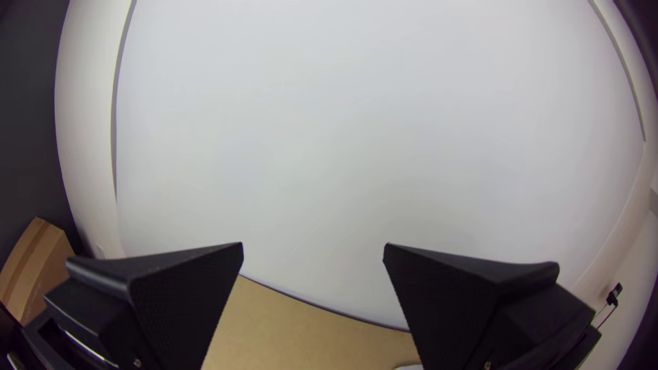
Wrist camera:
Operator: Find the distance between the wall at pixel (357, 137) and the camera.
Robot: 15.7 inches
Operator: Which lies at a shorter distance from the camera: the point at (252, 111) or the point at (314, 251)?
Robot: the point at (252, 111)
Operator: What's the depth to the point at (436, 68)?
Robot: 12.7 inches
Operator: How far off is the point at (413, 169) from whoever took this picture?
Robot: 16.0 inches
Operator: What's the camera depth reading for the point at (275, 228)?
Robot: 20.1 inches
Operator: How far does the point at (295, 290) lie from the point of view of this shot?
Robot: 23.4 inches
Operator: What's the 3D distance the point at (258, 341) to the wall at pixel (357, 137)?
Robot: 19.2 inches
